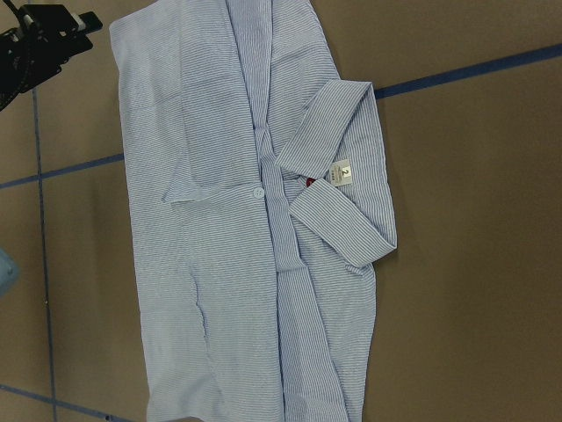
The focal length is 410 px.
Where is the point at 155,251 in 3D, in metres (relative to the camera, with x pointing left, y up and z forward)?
(0.168, -0.055, 0.539)

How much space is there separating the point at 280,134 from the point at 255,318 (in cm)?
20.8

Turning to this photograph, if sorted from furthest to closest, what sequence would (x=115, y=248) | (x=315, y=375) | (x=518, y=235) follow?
(x=115, y=248)
(x=315, y=375)
(x=518, y=235)

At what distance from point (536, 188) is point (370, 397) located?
0.812 ft

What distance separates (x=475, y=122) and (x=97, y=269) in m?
0.54

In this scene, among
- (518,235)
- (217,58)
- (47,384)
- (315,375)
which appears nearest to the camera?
(518,235)

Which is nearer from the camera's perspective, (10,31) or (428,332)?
(428,332)

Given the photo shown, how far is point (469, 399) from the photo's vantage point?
0.36m

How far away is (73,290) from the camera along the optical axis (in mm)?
639

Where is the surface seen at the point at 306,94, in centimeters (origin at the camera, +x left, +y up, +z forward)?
(-2.5, 12.0, 42.4)

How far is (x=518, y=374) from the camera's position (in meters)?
0.34

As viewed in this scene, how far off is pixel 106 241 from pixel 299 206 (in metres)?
0.33

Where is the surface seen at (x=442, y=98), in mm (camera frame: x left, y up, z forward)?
(-144, 100, 365)

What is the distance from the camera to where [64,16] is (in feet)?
1.45

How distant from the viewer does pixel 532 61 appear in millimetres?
330

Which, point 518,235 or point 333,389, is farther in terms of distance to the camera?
point 333,389

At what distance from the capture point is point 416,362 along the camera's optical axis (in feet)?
1.25

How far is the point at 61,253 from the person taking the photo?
25.72 inches

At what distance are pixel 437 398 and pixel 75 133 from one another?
0.60 meters

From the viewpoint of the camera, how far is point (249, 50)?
0.47 m

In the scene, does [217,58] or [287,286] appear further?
[217,58]

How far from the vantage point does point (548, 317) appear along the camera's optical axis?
12.91 inches

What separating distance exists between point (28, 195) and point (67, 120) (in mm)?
162
